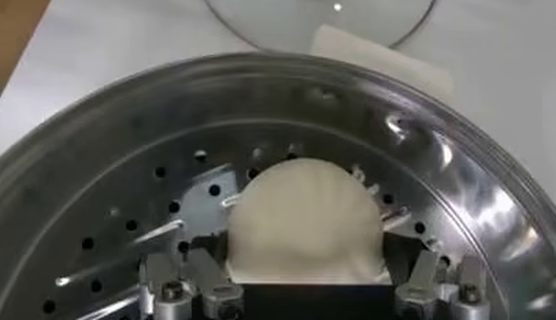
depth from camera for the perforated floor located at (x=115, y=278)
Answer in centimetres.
I'd estimate 25.4 centimetres.
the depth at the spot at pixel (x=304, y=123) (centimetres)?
26.5 centimetres, roughly.
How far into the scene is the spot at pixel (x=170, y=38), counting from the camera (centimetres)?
Somewhere near 44.9 centimetres.
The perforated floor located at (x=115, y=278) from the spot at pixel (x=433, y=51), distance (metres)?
I'd say 0.384 metres.
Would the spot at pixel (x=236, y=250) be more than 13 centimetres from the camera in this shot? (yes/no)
yes
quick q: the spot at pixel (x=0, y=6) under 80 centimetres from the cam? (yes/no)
no
